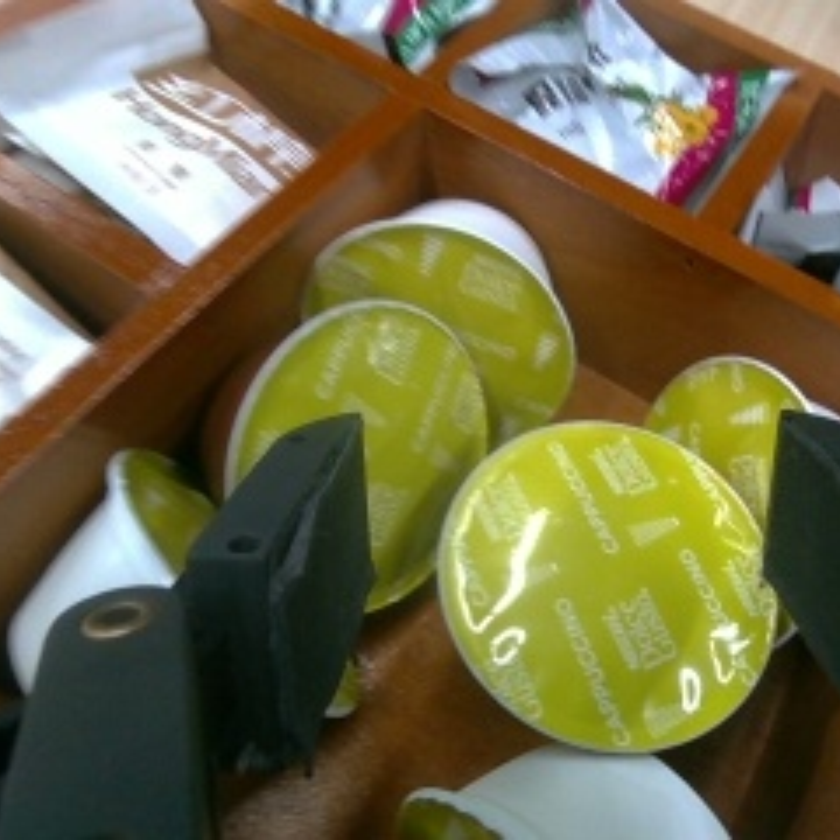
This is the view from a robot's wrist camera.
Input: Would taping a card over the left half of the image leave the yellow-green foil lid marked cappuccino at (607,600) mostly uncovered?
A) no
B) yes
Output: B
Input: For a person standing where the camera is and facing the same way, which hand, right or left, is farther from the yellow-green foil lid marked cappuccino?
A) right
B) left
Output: B
